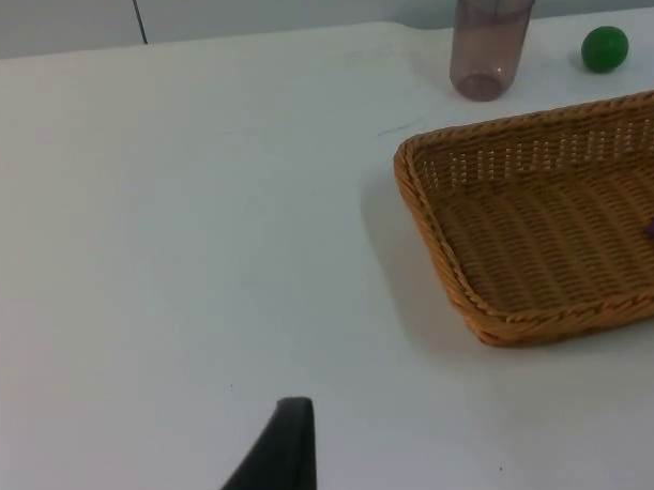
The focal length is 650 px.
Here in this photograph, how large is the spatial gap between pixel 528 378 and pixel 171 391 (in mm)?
248

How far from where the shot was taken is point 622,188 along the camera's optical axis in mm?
564

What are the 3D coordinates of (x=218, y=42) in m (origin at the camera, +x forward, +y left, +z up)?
(0.765, 0.124, 0.233)

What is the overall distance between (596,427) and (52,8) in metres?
0.678

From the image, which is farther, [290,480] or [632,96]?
[632,96]

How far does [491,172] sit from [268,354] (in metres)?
0.246

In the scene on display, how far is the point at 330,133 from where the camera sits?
2.117 ft

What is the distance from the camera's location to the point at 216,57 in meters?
0.744

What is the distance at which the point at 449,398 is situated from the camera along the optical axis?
0.447 metres

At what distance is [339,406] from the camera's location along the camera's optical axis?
44.6cm

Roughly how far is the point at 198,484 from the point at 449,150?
318mm

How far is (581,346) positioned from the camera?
18.59 inches

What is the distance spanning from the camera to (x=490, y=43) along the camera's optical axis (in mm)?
616

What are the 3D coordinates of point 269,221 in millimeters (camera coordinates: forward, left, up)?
(566, 50, 20)

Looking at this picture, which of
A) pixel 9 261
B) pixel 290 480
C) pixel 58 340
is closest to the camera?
pixel 290 480

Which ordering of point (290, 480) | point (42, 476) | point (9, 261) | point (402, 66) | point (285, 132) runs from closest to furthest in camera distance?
point (290, 480) < point (42, 476) < point (9, 261) < point (285, 132) < point (402, 66)

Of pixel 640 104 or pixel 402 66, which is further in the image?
pixel 402 66

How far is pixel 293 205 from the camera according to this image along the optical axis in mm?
578

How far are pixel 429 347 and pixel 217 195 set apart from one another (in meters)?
0.240

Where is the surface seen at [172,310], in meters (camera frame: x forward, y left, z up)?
(0.504, 0.118, -0.051)

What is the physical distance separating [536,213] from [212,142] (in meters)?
0.309

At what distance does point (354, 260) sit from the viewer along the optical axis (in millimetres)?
533

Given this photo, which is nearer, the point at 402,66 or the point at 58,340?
the point at 58,340
